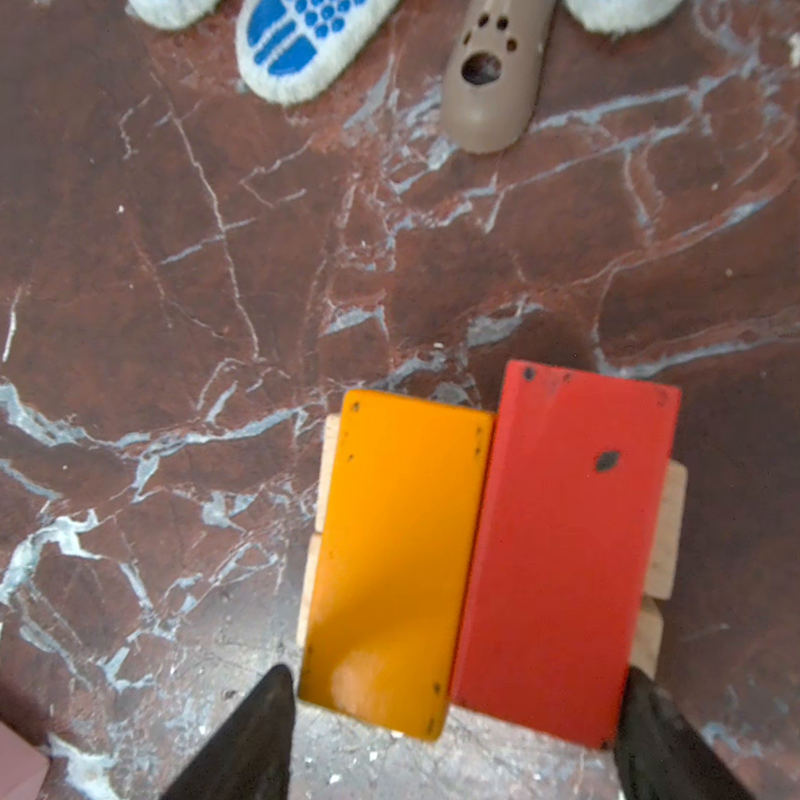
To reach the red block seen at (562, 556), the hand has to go right.
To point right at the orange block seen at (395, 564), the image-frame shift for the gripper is up.
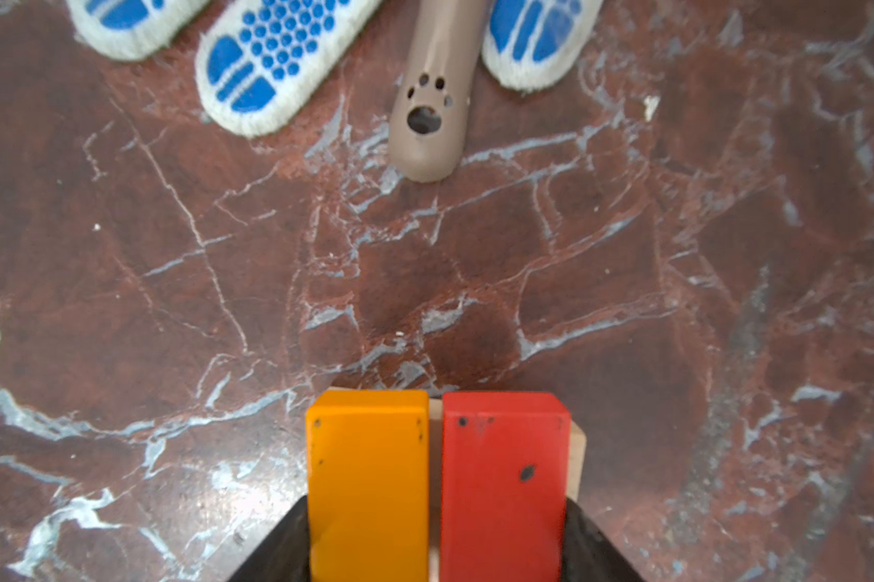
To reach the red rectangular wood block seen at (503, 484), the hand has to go right.
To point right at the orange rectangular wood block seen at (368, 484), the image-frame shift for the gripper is up.
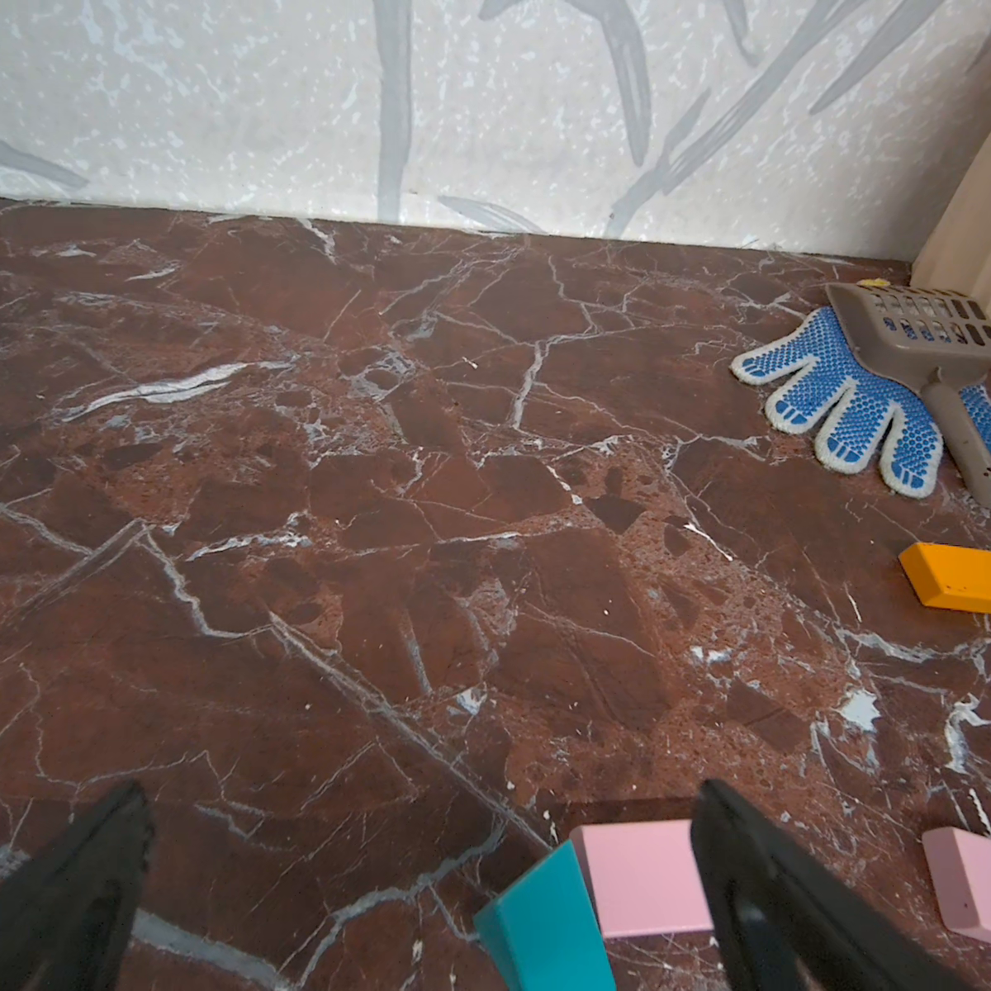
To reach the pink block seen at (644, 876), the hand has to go right.
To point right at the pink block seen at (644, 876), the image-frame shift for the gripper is down.
